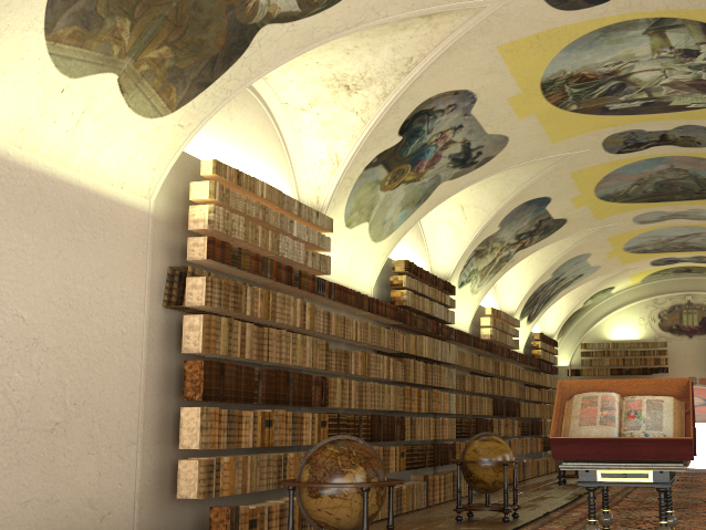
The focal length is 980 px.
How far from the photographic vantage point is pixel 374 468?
32.4ft

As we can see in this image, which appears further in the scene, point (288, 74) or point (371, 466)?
point (288, 74)

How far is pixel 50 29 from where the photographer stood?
9.50m

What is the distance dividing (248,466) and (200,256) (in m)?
2.80

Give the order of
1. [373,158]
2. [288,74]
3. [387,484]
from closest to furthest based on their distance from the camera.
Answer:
[387,484], [288,74], [373,158]

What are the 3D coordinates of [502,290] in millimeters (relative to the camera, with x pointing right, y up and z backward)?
(4705, -798, -30520)

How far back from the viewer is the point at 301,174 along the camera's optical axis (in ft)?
52.9

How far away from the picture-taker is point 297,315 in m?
14.4

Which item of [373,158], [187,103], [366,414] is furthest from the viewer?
[366,414]

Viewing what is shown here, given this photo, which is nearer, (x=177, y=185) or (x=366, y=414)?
(x=177, y=185)

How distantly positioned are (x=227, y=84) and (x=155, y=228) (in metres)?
1.95

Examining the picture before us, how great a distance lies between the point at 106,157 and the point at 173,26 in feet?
5.27

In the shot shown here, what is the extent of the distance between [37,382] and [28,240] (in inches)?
54.4

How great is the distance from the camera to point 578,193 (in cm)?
2363

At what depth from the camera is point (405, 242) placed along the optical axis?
71.2 ft

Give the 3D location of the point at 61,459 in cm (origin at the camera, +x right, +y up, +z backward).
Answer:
(-291, -195, -1015)

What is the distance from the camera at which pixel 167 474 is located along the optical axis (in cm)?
1216

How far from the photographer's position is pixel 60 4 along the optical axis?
9.42m

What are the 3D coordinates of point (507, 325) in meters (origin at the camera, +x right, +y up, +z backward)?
(4.55, -1.79, -28.63)

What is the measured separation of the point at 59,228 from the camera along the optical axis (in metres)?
10.3

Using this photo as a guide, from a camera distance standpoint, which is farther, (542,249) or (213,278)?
(542,249)

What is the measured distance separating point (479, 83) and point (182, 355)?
667 cm

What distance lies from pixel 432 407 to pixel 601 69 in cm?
826
